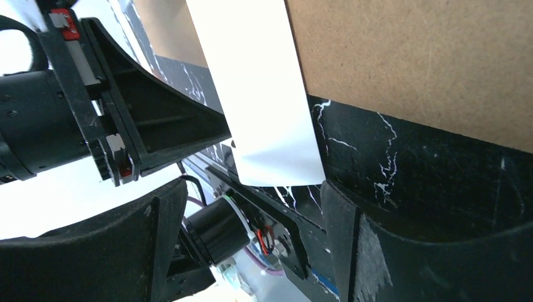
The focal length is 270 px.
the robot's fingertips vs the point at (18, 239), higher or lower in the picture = higher
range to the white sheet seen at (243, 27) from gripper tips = 3.2in
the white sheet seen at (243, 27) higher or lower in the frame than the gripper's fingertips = higher
